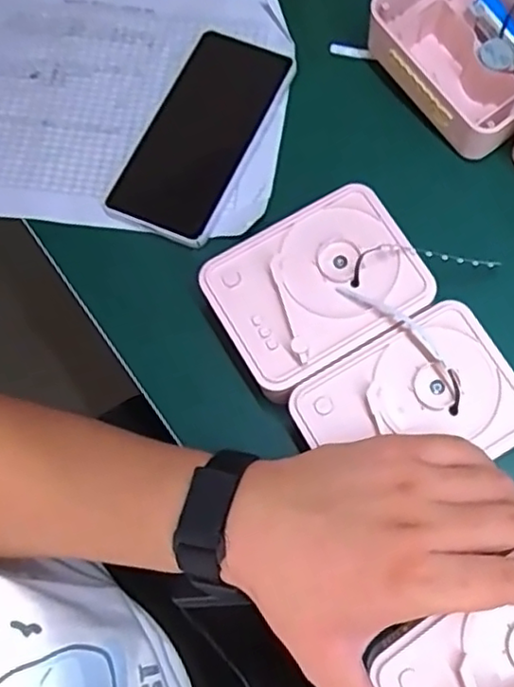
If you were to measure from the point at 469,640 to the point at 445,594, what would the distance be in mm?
55

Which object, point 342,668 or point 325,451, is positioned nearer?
point 342,668

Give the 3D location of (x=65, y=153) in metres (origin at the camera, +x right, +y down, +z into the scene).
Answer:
(-0.130, -0.134, 0.498)

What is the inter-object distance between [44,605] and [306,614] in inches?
6.18

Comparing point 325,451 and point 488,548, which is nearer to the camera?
point 488,548

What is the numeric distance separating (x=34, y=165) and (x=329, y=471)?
1.029 feet

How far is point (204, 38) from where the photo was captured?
1.671ft

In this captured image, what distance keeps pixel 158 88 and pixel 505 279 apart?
0.290 metres

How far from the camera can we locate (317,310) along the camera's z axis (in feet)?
1.304

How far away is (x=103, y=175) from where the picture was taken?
0.489 m

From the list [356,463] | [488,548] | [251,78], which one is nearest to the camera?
[488,548]

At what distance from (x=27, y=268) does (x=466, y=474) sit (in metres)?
0.954

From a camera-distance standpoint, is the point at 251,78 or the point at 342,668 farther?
the point at 251,78

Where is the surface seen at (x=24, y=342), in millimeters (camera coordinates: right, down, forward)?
(-380, 2, 1185)

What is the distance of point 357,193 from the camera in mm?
418

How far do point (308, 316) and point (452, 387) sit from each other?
9.7 cm

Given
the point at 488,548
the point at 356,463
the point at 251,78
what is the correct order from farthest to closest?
the point at 251,78 > the point at 356,463 > the point at 488,548

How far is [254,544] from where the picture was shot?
31.9cm

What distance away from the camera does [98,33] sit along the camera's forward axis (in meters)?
0.524

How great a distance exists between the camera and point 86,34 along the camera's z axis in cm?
52.3

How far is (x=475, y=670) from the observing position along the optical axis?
1.055ft

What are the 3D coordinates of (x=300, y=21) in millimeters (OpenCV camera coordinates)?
(38, -253, 525)

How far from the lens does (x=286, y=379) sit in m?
0.388
